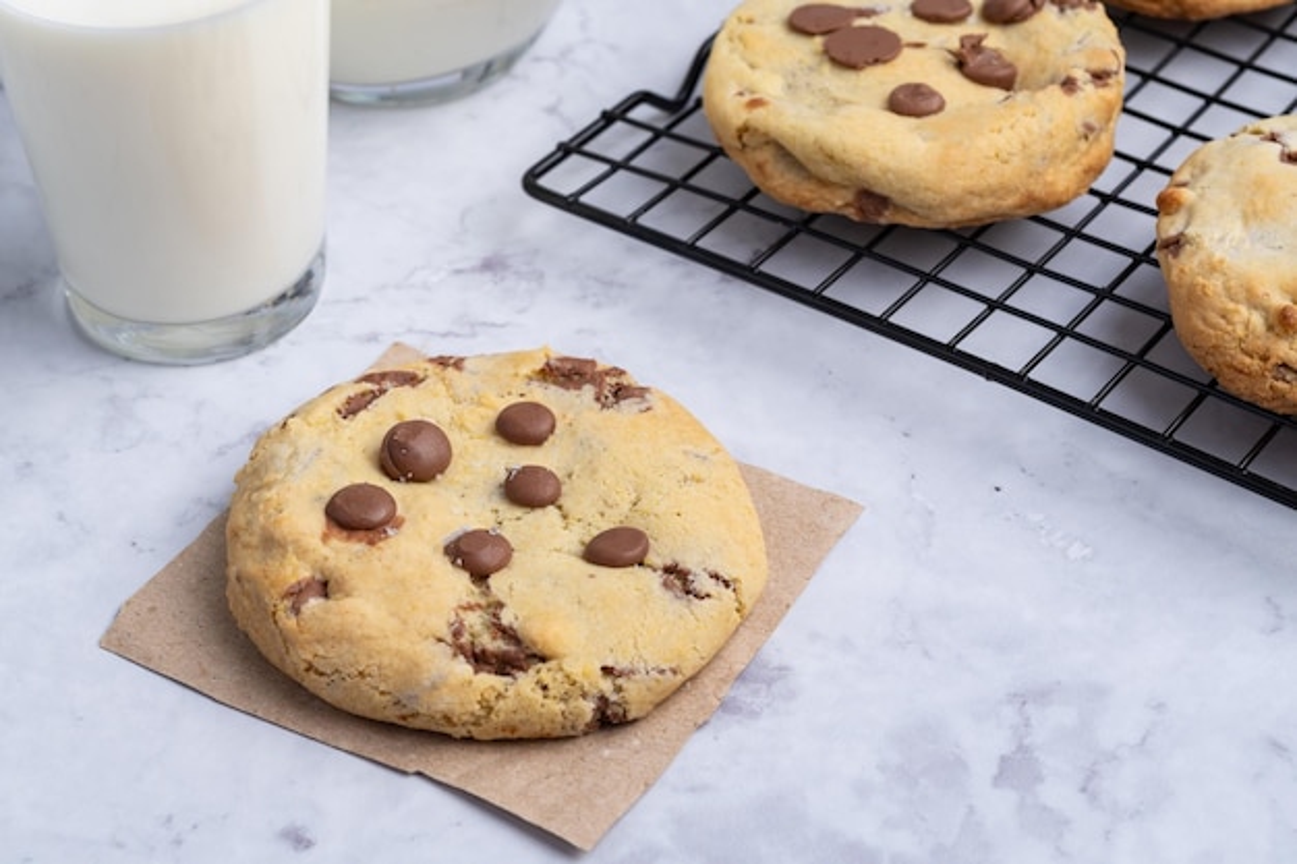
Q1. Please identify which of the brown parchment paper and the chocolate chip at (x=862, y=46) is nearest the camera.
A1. The brown parchment paper

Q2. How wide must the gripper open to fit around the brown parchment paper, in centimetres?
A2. Approximately 11.4cm

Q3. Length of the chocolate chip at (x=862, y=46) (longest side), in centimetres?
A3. Approximately 1.7cm

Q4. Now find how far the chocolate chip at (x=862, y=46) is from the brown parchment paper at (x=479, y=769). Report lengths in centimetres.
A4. Approximately 20.4cm

